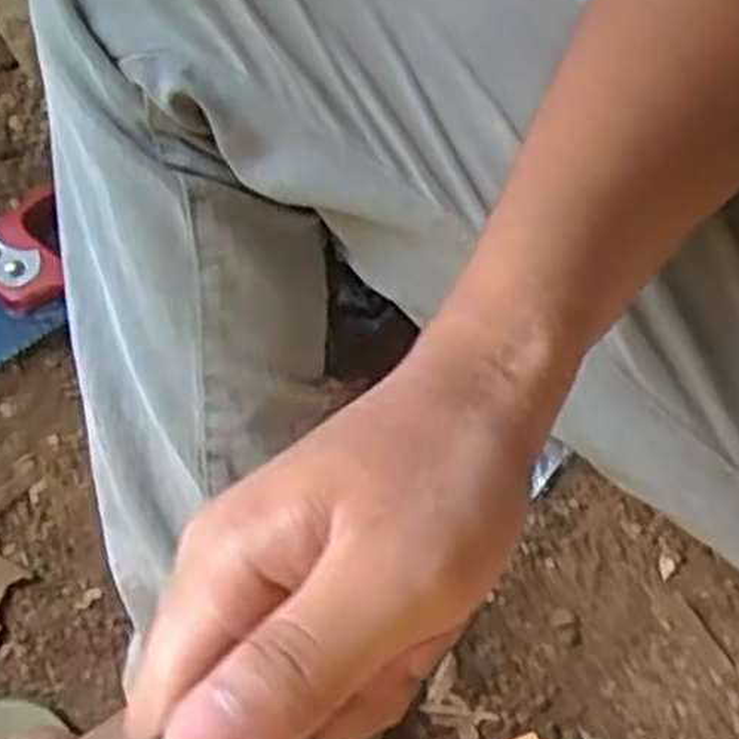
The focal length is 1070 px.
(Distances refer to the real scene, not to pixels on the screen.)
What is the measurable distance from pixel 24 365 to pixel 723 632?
42.8cm

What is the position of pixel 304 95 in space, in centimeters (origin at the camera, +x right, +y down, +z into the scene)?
(-2.4, -10.3, 39.3)

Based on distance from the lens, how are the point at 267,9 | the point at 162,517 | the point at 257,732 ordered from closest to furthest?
the point at 257,732
the point at 267,9
the point at 162,517

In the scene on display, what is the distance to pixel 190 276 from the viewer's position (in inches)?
17.55

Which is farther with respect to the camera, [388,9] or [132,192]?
[132,192]

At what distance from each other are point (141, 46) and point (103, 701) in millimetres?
369

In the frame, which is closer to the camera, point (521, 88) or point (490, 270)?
point (490, 270)

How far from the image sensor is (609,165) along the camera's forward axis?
30.1 centimetres

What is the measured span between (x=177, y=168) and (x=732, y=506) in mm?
250

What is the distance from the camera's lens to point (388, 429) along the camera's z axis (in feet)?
0.804

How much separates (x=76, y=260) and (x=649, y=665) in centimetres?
36.4

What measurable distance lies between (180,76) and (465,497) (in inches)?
9.48

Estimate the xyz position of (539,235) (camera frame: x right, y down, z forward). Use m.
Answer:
(0.045, -0.036, 0.281)

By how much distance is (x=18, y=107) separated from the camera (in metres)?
0.728

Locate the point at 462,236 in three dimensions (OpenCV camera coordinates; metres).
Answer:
(0.034, -0.049, 0.390)

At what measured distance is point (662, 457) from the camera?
410 mm

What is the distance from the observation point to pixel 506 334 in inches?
10.49

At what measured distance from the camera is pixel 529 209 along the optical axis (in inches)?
11.46

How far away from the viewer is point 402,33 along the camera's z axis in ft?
1.312

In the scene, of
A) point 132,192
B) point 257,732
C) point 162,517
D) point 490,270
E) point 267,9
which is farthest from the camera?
point 162,517

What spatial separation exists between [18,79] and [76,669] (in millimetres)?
394

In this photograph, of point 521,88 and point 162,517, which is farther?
point 162,517

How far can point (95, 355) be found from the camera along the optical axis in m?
0.491
